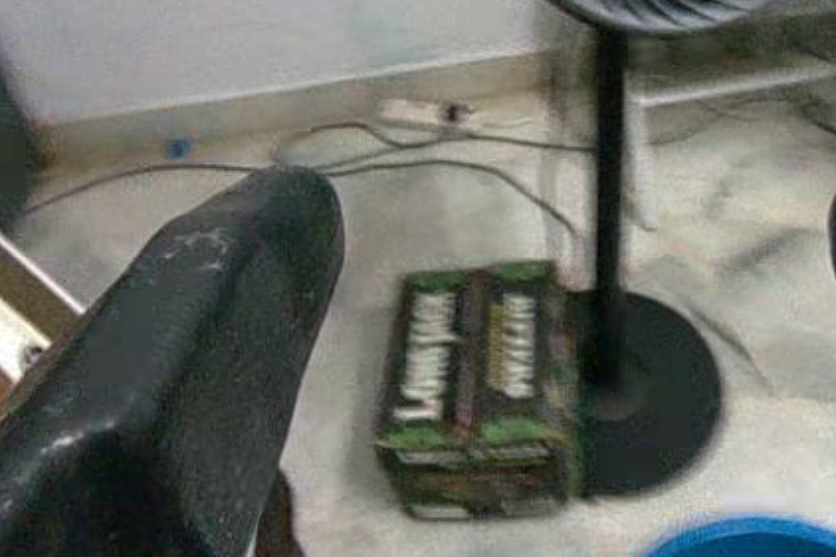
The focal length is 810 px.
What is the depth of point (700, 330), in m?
1.033
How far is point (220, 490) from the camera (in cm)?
6.9
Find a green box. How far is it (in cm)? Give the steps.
Location: (484, 389)
Endpoints: (474, 269), (480, 515)
Size in pixels = sqrt((480 - 474)**2 + (515 - 269)**2) = 246 px
Actual size ~ 25.8 cm
Depth = focal length * actual size / size in pixels = 810 * 25.8 / 246 = 85.0 cm
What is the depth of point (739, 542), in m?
0.605
